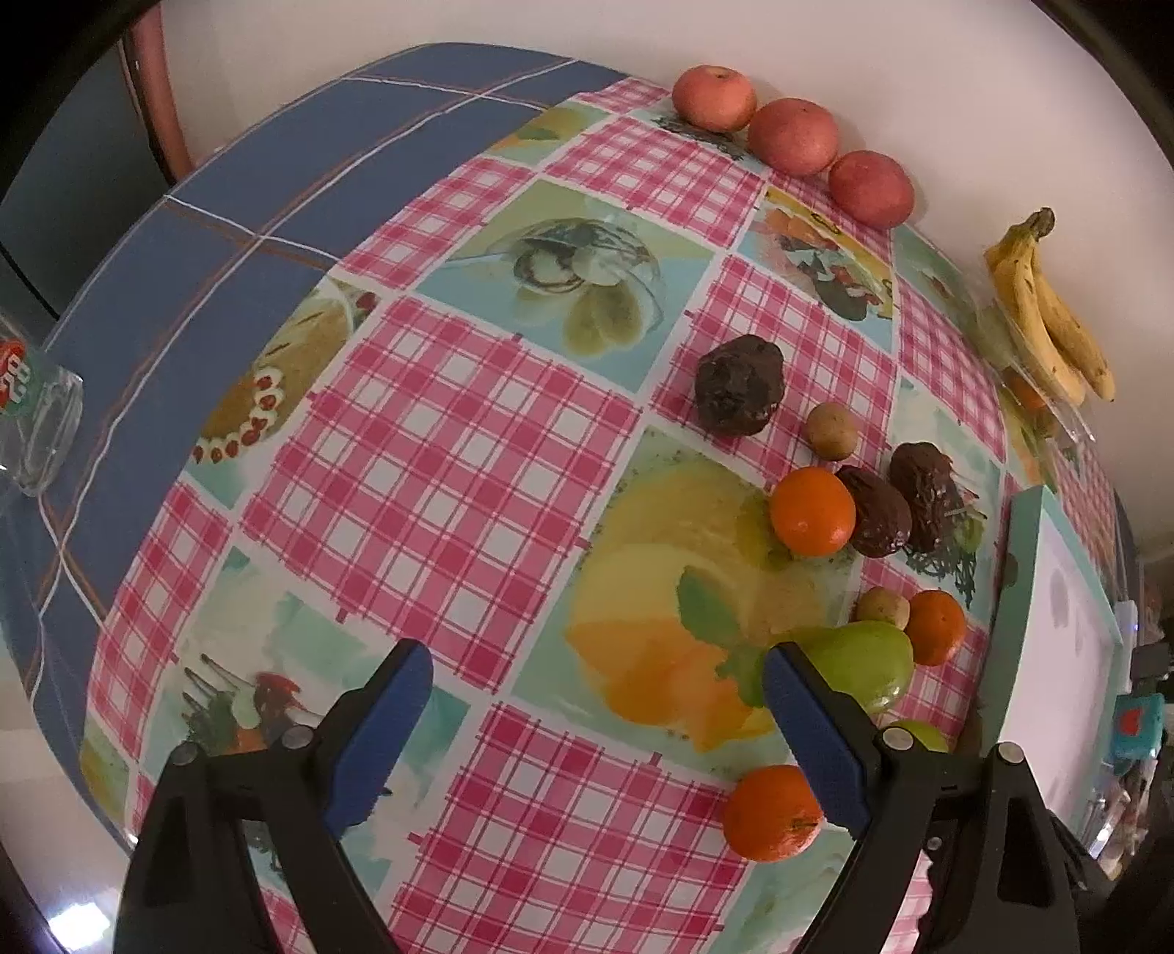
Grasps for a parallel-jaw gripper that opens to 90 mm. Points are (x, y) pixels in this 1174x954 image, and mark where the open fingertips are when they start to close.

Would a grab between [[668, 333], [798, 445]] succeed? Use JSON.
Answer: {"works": true}

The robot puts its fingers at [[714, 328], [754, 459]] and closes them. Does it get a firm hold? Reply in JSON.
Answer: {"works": true}

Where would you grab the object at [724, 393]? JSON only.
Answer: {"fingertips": [[669, 354], [787, 415]]}

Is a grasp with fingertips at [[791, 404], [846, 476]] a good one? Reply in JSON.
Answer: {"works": true}

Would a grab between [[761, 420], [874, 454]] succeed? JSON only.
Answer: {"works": false, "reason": "blocked"}

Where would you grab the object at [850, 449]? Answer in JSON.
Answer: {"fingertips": [[793, 394], [850, 482]]}

